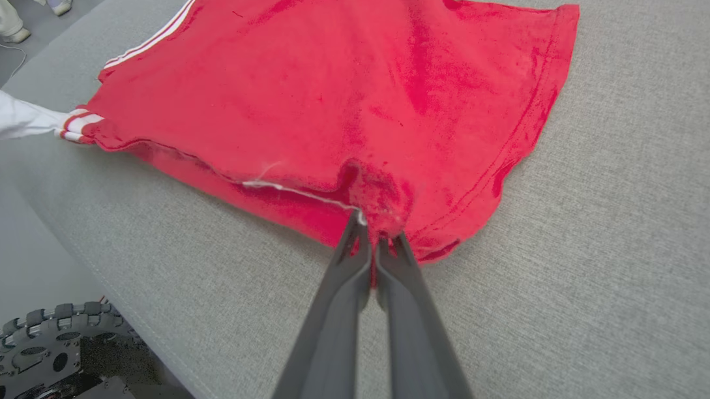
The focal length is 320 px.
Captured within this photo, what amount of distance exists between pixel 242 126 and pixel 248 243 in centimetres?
10.0

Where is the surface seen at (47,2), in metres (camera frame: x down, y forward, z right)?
(-1.089, 1.653, -1.707)

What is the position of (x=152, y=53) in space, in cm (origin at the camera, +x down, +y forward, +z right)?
(-16.8, 35.8, -23.4)

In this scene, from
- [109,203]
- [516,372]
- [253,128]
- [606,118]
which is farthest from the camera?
[109,203]

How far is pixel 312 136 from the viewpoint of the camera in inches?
9.48

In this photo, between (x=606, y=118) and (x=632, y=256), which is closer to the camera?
(x=632, y=256)

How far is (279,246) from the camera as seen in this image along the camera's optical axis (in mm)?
223

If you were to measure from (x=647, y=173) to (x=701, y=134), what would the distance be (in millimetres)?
52

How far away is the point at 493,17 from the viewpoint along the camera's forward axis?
265 mm

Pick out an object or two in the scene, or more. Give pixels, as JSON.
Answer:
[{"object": "wheel", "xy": [42, 343]}]

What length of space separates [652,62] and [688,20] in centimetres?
7.3

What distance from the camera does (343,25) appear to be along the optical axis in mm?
297

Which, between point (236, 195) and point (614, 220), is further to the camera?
point (236, 195)

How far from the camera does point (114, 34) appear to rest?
0.430m

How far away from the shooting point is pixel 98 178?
312 mm

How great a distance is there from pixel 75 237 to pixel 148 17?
319 mm

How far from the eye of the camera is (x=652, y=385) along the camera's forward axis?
5.68 inches

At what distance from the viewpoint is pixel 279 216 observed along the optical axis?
21.8cm
